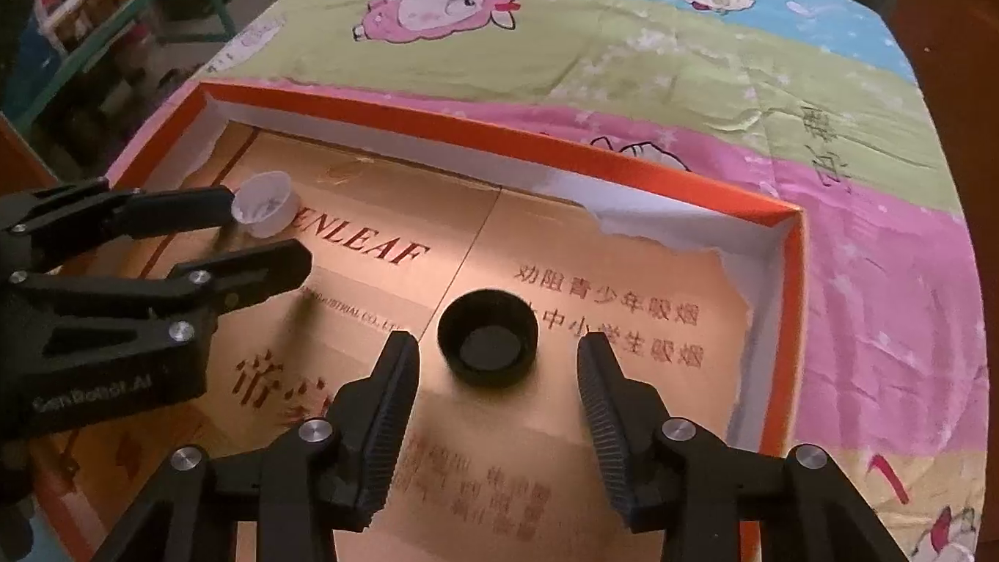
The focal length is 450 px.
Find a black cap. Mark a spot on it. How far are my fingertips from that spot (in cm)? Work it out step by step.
Where the fingertips would meet: at (505, 350), depth ≈ 12.9 cm
Black cap: at (487, 334), depth ≈ 14.0 cm
Forward = object depth - fingertip depth = 14.0 - 12.9 = 1.1 cm
Right of the fingertips ≈ -0.6 cm
Down from the fingertips ≈ -0.3 cm
Distance = √(forward² + right² + down²) = √(1.1² + (-0.6)² + (-0.3)²) = 1.3 cm
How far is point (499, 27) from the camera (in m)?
0.260
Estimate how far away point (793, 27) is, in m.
0.253
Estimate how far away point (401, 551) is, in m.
0.107
